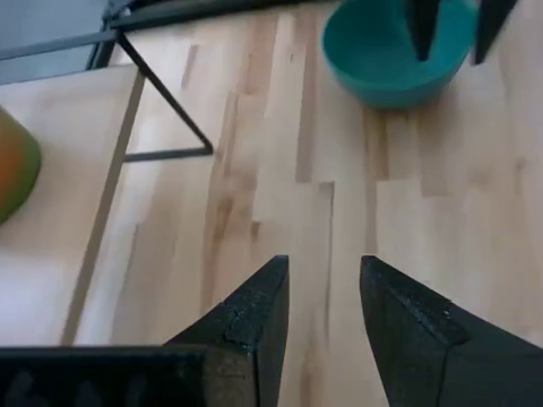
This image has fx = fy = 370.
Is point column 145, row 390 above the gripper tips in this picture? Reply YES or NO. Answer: NO
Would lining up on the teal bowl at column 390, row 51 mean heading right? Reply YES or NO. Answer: YES
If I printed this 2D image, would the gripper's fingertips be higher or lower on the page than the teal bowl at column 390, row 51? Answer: lower
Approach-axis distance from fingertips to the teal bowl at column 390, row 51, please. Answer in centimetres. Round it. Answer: 37cm
